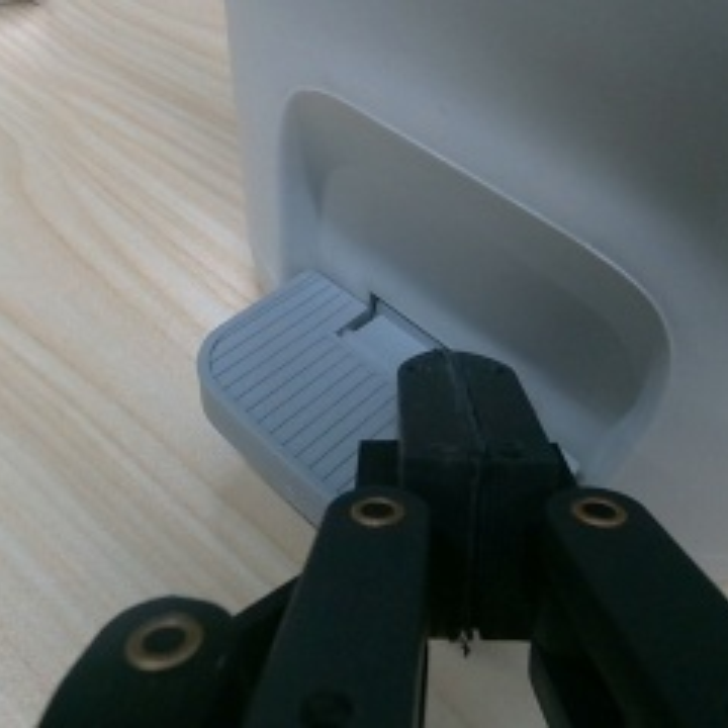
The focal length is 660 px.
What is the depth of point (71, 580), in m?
0.123
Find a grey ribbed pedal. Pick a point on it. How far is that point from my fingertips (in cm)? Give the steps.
Where the fingertips would meet: pixel (445, 402), depth ≈ 11.2 cm
Grey ribbed pedal: pixel (298, 365), depth ≈ 12.3 cm
Forward = object depth − fingertip depth = 12.3 − 11.2 = 1.1 cm
Right of the fingertips ≈ -2.6 cm
Down from the fingertips ≈ -0.6 cm
Distance = √(forward² + right² + down²) = √(1.1² + (-2.6)² + (-0.6)²) = 2.9 cm
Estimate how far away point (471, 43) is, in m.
0.077
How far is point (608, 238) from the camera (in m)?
0.077
